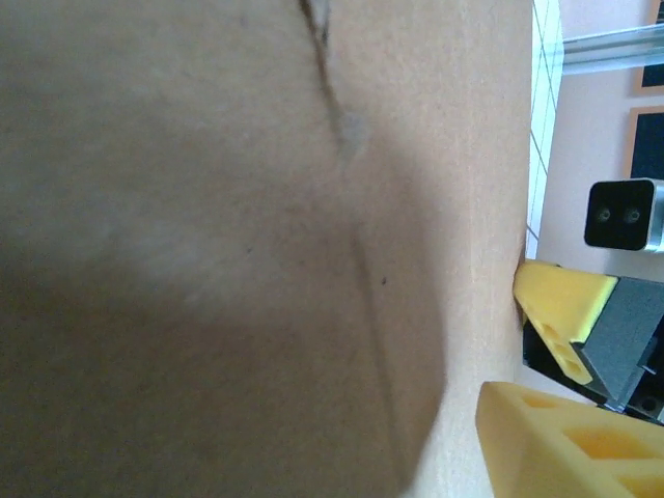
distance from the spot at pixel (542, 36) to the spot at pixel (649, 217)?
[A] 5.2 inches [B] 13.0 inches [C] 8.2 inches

B

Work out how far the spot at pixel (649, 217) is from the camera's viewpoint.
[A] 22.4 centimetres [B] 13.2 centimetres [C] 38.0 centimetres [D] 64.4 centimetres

A

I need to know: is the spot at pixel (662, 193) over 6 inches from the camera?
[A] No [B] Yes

B

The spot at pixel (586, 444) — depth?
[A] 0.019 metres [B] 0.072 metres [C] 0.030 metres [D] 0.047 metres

B

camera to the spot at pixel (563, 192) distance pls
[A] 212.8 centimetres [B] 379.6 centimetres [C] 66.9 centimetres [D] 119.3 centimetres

C

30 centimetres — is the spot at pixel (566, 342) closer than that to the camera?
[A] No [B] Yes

B

